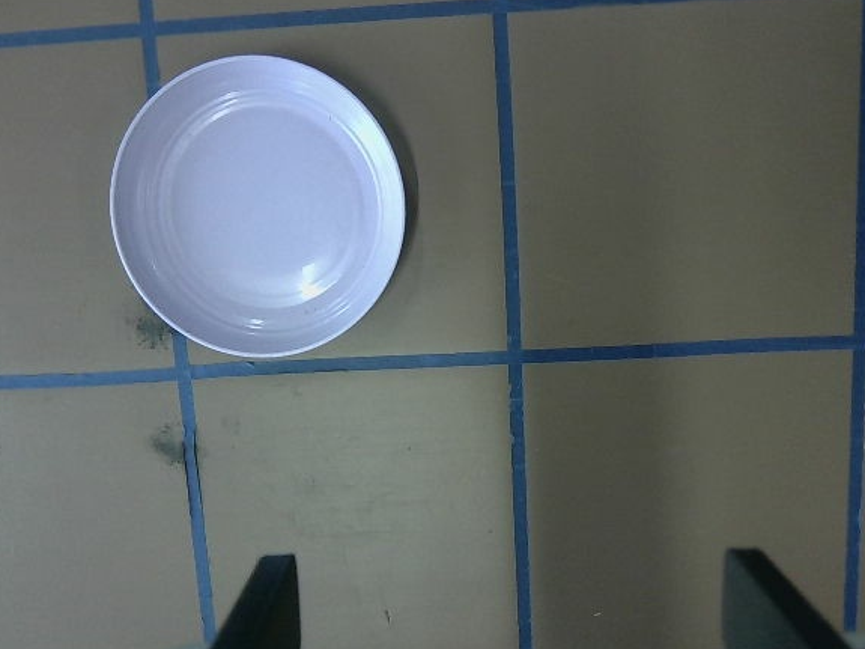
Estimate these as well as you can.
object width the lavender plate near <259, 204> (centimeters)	19.9
